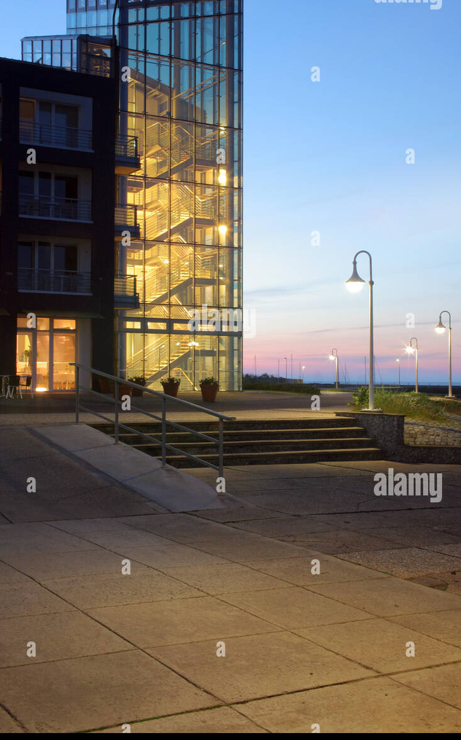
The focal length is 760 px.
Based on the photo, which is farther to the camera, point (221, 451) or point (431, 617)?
point (221, 451)

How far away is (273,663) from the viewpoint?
4.19 m

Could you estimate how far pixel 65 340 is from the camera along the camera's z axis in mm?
34393

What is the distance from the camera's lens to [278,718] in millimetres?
3489

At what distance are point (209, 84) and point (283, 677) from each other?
40.9m

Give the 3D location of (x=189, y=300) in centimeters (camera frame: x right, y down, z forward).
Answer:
(-215, -367, 4018)

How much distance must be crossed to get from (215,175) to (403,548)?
118 feet

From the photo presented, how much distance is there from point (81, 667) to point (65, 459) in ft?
23.2

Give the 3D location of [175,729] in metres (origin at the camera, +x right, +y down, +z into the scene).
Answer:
(-0.24, 1.55, 3.33)

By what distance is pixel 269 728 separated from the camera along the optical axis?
11.1 feet

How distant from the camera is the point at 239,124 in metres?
41.5

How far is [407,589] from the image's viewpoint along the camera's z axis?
581 centimetres

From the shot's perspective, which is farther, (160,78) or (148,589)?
(160,78)

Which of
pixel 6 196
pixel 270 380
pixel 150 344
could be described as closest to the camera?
pixel 6 196

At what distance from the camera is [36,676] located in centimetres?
390

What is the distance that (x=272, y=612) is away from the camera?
5.13 meters

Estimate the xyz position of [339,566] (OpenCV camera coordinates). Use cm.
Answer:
(92, 165, 648)

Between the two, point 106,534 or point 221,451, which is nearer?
point 106,534

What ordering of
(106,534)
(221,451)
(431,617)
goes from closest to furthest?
(431,617), (106,534), (221,451)

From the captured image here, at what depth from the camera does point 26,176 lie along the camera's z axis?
3391 centimetres

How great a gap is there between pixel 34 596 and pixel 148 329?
3370cm

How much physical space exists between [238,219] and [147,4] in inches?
486

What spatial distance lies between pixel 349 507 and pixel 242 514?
144 centimetres
